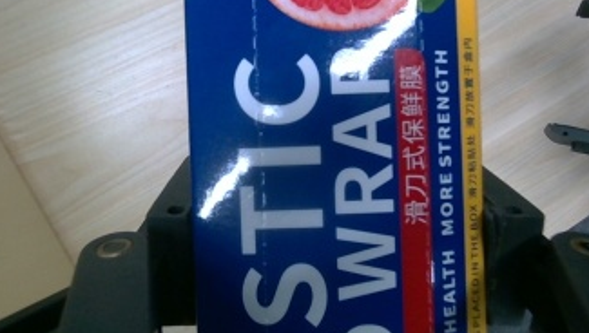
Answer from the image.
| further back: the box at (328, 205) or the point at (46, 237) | The point at (46, 237) |
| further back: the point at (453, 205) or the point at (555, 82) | The point at (555, 82) |
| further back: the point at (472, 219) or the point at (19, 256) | The point at (19, 256) |
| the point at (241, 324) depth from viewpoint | 2.8 in |
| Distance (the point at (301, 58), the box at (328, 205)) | 1.0 in |
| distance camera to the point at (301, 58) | 2.7 in |
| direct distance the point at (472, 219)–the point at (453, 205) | 0.2 in |
